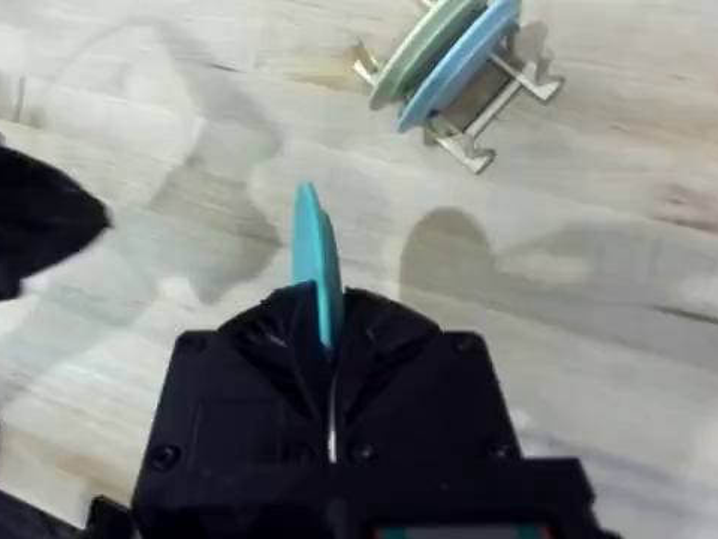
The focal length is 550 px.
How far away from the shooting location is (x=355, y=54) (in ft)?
1.421

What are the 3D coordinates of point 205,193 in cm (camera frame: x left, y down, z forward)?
(13.3, -6.6, 46.7)

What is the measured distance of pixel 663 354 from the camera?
39.2cm

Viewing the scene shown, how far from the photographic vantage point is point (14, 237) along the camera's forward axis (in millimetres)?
235

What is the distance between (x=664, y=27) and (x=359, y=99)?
21.5 cm

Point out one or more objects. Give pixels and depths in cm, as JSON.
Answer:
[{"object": "pale blue plate", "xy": [461, 60], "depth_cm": 30.8}, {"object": "pale green disc", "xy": [416, 53], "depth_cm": 31.5}, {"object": "rack", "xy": [483, 105], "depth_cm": 40.8}]

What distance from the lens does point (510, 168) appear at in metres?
0.410

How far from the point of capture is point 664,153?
38.6 cm

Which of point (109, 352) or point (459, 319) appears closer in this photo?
point (459, 319)

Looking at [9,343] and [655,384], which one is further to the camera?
[9,343]

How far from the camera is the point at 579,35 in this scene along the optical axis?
396mm

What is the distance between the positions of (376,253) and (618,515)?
25.5 centimetres

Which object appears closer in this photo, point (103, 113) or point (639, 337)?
point (639, 337)

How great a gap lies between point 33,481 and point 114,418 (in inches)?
4.63

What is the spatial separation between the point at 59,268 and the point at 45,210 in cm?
28.4

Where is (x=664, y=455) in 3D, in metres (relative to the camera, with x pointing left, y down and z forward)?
(-0.211, 0.129, 0.394)

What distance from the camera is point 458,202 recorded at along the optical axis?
16.50 inches

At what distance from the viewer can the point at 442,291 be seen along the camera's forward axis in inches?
16.69
